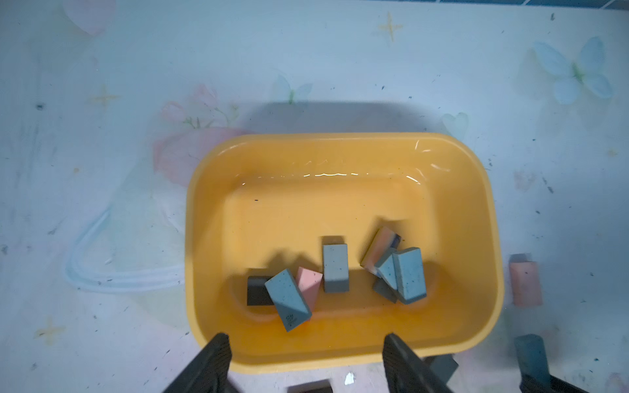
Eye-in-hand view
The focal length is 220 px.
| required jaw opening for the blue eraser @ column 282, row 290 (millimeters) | 26 |
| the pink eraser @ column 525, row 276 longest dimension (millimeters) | 46 |
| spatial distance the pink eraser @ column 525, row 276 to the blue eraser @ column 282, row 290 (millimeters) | 261 |
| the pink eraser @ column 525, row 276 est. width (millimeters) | 29 |
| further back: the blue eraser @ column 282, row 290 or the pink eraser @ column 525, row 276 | pink eraser |
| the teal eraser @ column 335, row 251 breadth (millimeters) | 24 |
